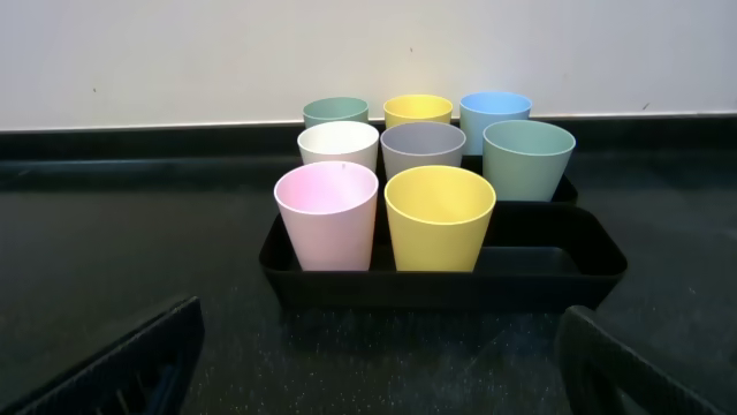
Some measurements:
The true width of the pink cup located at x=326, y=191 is 0.065 m.
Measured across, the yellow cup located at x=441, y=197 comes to 0.065 m.
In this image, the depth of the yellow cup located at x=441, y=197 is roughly 0.297 m.
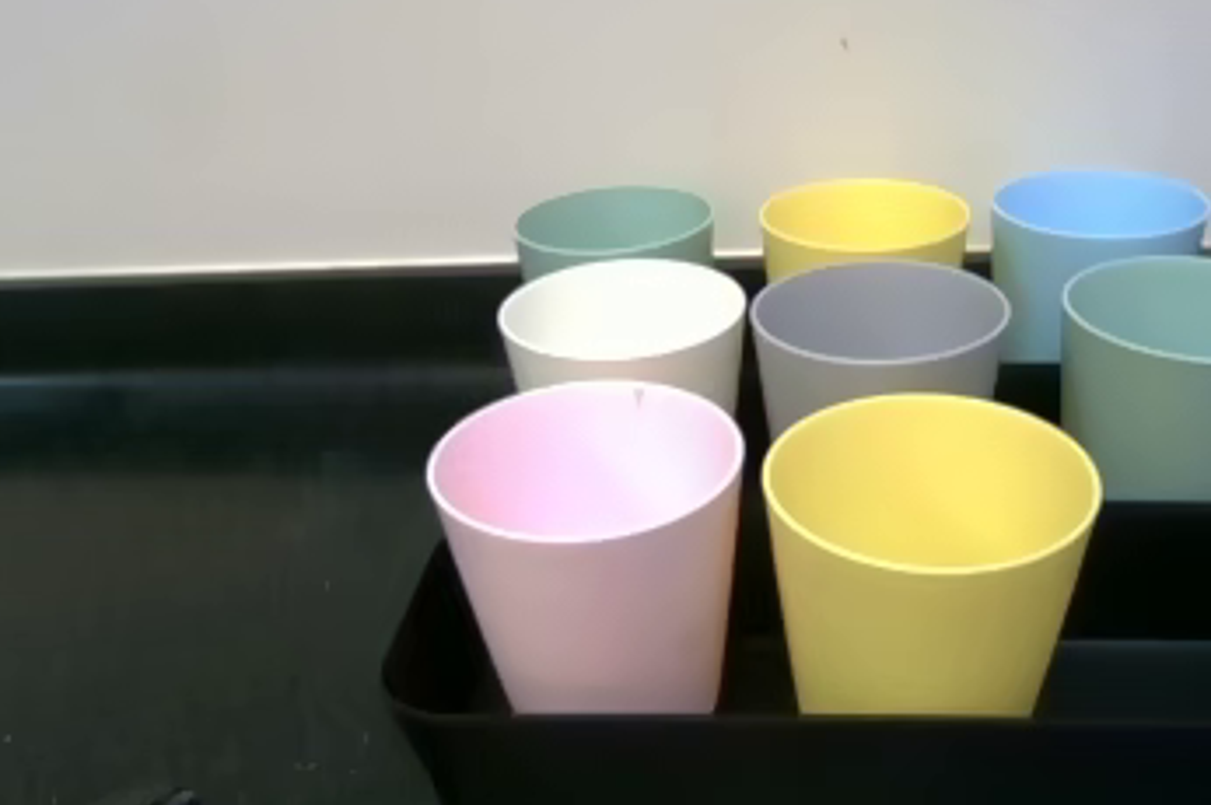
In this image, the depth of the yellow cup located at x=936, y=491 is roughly 0.298 m.
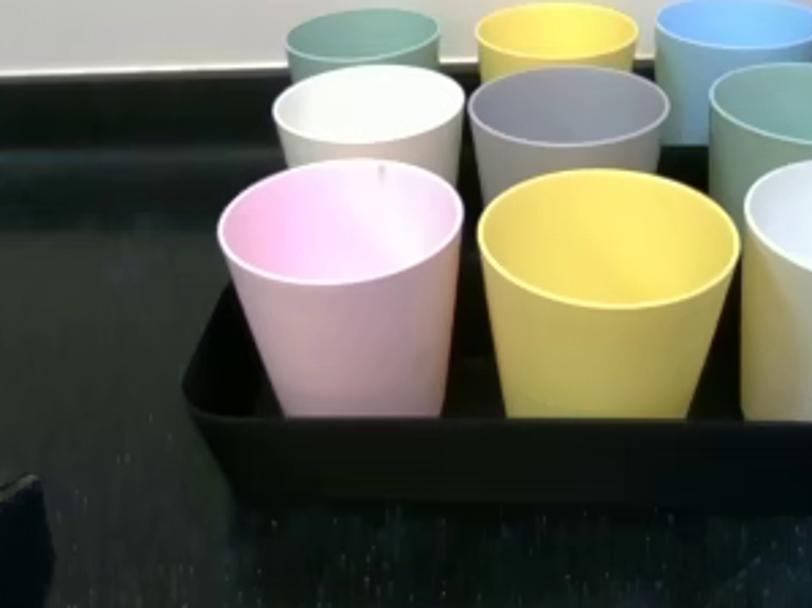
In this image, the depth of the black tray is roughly 0.272 m.
